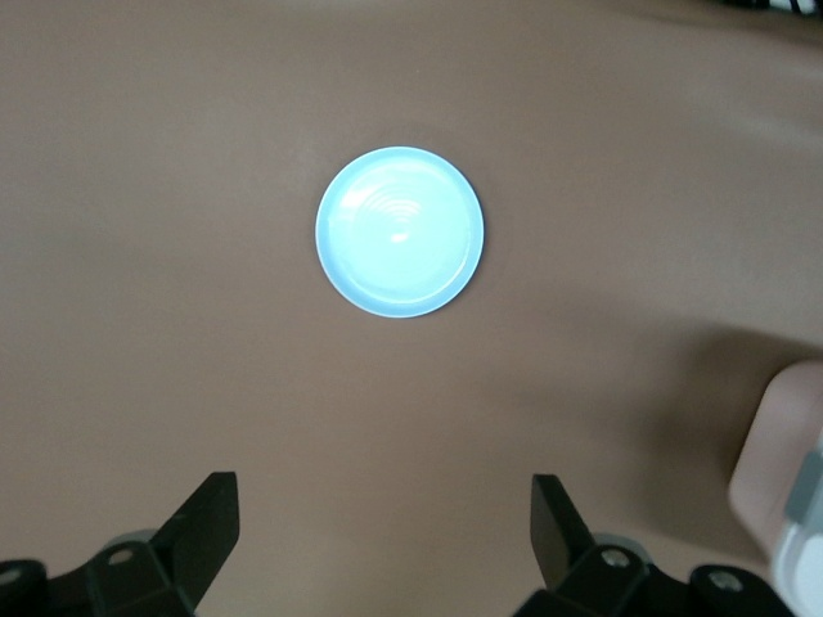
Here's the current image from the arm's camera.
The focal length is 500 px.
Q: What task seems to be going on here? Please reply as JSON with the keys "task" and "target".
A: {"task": "possibly reaching to pick up an object", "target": "round light-blue object"}
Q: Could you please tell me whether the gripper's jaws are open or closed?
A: The gripper's jaws are open, with a wide gap between them.
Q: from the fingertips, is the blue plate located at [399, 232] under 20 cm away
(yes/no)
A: No
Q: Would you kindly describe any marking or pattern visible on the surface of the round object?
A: Its shiny surface shows a few pale, curved lines near the middle, along with a bright glare.
